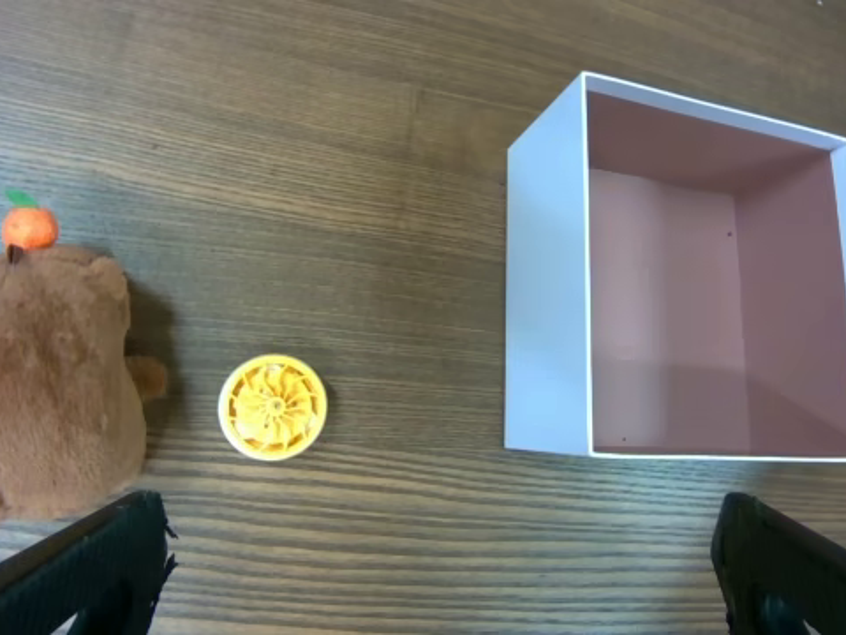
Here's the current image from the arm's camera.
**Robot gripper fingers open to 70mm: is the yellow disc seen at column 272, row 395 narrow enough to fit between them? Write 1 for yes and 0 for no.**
1

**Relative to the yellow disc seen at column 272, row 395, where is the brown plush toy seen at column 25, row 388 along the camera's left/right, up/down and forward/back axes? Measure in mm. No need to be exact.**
left: 63, up: 13, back: 77

